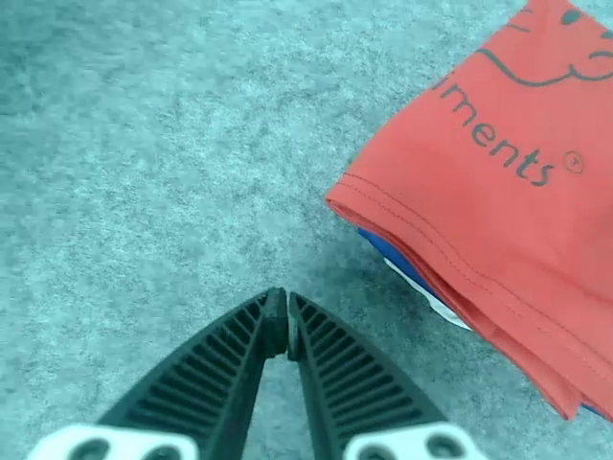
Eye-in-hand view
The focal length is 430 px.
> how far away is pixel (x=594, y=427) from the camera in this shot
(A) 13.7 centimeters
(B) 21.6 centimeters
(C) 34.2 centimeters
B
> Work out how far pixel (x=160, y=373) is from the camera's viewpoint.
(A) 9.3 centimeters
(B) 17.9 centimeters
A
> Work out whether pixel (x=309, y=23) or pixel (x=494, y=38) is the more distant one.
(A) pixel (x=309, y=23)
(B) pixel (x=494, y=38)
A
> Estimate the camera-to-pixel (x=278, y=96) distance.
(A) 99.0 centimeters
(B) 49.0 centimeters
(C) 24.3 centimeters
C
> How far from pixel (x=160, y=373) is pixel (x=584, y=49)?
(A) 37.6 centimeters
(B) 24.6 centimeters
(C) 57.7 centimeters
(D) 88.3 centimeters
B
